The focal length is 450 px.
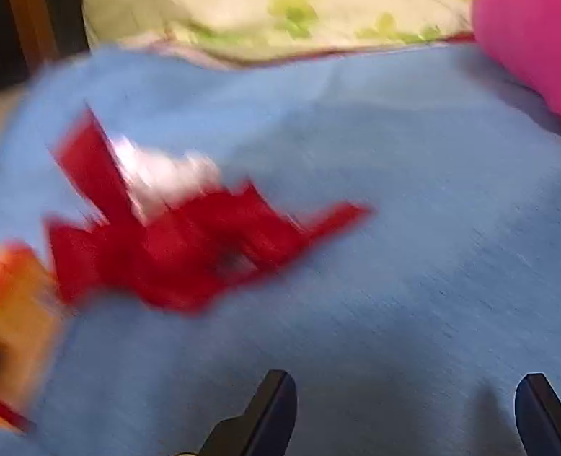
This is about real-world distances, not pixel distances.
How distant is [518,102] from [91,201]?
31.0 centimetres

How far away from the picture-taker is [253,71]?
57.8 centimetres

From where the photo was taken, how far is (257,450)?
0.288ft

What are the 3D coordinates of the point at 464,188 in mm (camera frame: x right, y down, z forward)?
(97, -22, 220)

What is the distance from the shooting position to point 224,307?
0.630ft

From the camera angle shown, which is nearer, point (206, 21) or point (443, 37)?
point (443, 37)

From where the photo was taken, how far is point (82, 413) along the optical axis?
0.564 ft

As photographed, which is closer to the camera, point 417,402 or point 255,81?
point 417,402

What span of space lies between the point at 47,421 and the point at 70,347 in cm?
4.6

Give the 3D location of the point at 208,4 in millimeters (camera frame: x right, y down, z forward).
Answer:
(-145, -377, 689)

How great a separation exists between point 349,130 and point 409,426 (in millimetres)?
229

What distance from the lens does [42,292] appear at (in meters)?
0.202

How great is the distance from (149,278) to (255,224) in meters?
0.054

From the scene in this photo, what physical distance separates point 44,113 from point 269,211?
50.8 cm

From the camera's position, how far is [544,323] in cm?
14.3

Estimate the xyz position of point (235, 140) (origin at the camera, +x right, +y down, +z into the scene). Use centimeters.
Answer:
(-3.9, -7.2, 36.2)

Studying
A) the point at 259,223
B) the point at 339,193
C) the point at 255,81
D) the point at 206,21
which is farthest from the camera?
the point at 206,21

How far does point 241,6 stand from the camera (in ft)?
2.201

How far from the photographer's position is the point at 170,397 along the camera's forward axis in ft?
0.535

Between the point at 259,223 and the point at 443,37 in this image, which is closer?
the point at 259,223

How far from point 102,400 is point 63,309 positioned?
2.46 inches

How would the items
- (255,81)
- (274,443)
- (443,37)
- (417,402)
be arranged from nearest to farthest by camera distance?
(274,443)
(417,402)
(255,81)
(443,37)

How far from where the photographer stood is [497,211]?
0.648 feet
